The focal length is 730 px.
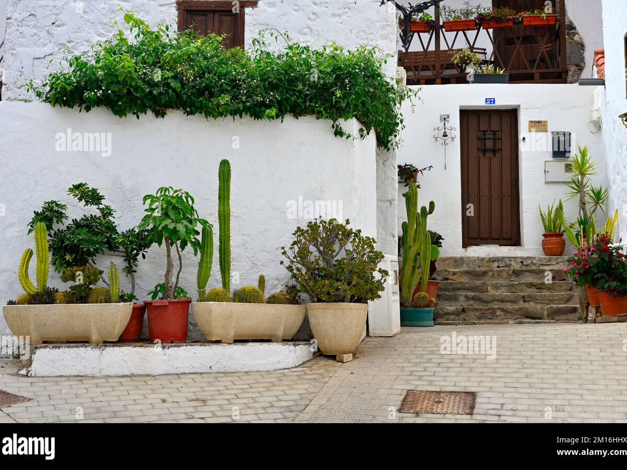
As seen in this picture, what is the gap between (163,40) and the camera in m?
8.58

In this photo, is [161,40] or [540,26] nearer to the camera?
[161,40]

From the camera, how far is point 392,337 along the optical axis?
8639 mm

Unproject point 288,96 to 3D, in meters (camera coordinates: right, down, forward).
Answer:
(-0.28, -1.56, 8.18)

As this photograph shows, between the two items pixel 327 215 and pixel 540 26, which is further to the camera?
pixel 540 26

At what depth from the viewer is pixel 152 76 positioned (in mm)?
8089

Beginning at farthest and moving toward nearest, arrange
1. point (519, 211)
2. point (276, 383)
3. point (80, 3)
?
point (519, 211) → point (80, 3) → point (276, 383)

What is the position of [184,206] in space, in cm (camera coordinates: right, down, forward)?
(-132, -29, 744)

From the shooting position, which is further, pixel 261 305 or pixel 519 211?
pixel 519 211

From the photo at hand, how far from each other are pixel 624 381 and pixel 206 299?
388 centimetres

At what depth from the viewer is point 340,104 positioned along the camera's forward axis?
8156 mm

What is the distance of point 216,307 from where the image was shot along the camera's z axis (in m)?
7.06

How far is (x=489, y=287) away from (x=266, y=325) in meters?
4.96

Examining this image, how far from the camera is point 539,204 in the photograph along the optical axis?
1270cm

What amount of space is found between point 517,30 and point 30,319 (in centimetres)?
1173

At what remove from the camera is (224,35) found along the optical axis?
881 centimetres

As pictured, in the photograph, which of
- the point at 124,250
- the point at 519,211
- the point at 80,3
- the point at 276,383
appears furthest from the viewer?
the point at 519,211

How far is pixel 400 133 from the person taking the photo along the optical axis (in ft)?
41.8

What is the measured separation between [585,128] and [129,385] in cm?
954

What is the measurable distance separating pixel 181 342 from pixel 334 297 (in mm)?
1609

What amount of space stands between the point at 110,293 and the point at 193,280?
101 cm

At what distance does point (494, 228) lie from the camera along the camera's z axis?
43.1ft

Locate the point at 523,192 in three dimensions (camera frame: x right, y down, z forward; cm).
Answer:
(368, -74, 1279)
